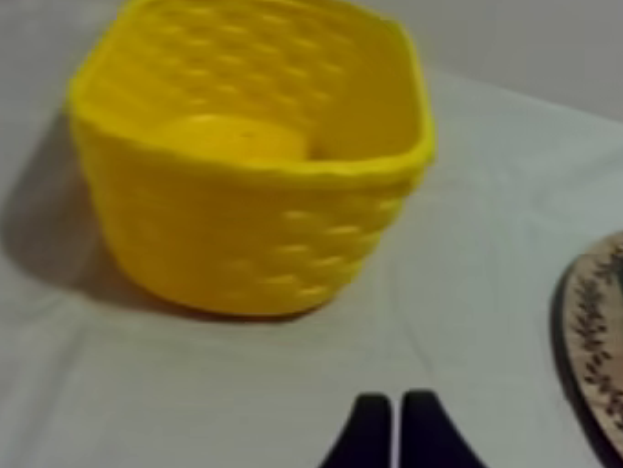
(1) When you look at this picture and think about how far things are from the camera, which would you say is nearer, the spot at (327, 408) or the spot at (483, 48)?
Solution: The spot at (327, 408).
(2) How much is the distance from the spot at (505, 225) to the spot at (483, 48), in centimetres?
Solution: My estimate is 25.3 centimetres.
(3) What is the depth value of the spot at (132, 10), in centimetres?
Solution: Close to 42.2 centimetres.
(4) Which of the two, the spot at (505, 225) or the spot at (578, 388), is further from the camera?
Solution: The spot at (505, 225), it's more distant.
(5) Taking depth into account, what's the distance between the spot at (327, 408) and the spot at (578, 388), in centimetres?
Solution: Somewhere around 14.8 centimetres.
